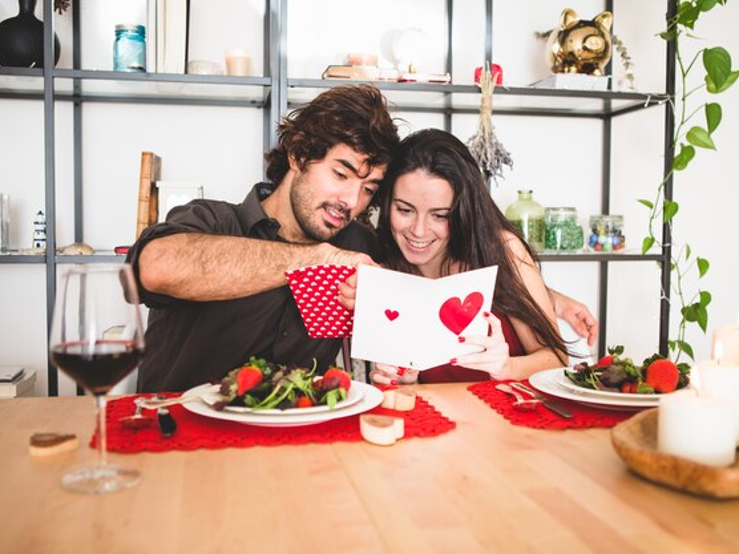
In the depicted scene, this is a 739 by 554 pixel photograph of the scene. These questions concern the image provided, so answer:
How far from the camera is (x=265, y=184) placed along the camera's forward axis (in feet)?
7.33

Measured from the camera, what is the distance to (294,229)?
2.15m

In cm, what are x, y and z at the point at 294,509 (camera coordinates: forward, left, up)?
(75, 8, -25)

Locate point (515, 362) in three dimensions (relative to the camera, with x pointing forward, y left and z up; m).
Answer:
(1.66, -0.35, -0.20)

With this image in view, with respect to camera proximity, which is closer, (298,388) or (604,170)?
(298,388)

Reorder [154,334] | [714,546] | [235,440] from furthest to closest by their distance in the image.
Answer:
[154,334] → [235,440] → [714,546]

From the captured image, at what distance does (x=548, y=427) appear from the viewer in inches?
42.1

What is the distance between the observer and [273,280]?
5.21ft

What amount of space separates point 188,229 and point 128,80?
3.60ft

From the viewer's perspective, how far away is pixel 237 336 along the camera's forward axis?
6.24ft

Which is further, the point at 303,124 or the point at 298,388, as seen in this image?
the point at 303,124

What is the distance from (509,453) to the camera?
0.95m

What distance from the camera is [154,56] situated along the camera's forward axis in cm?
251

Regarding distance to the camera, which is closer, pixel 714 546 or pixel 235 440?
pixel 714 546

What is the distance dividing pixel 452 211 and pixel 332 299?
63 centimetres

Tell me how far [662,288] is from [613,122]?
0.83 metres

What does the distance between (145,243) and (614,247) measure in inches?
82.2

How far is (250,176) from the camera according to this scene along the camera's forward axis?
2911 millimetres

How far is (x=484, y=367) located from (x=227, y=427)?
61 cm

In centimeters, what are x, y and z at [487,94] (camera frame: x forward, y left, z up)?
(268, -46, 71)

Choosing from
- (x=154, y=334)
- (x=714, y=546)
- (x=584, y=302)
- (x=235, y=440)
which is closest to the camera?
(x=714, y=546)

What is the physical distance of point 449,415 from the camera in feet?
3.79

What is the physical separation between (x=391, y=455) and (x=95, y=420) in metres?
0.49
